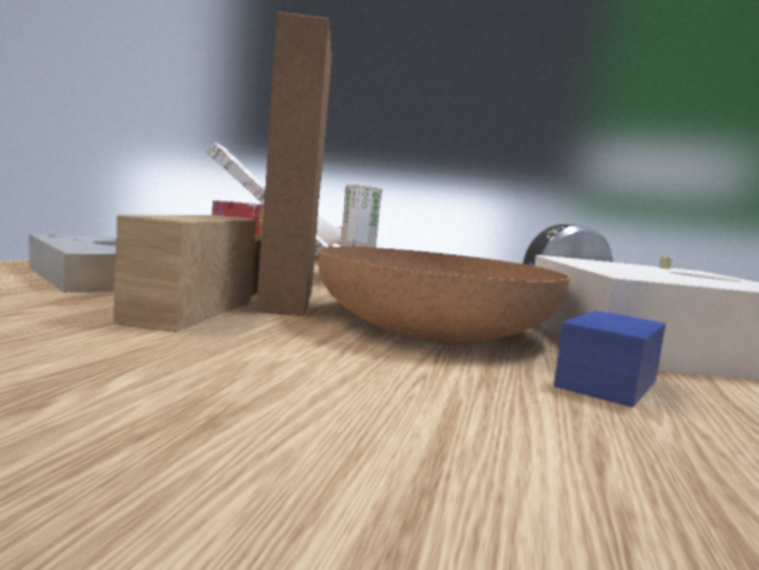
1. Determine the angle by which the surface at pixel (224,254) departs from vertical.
approx. 0°
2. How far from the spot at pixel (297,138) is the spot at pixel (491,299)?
approx. 17.5 cm
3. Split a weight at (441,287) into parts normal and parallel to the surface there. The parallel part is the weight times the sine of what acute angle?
approx. 84°
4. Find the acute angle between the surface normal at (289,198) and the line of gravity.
approx. 90°
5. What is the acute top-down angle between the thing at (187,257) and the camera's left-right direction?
approx. 82°
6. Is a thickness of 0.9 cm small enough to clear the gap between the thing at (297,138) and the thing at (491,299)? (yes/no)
no
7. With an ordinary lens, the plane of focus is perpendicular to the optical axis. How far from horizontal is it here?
approx. 82°
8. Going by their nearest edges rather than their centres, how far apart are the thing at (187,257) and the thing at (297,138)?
approx. 1.0 cm
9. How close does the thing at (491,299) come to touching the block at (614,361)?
approx. 2.3 cm
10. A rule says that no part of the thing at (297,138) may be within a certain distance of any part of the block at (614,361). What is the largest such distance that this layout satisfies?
approx. 18.5 cm
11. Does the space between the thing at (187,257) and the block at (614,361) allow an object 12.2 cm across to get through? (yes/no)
yes
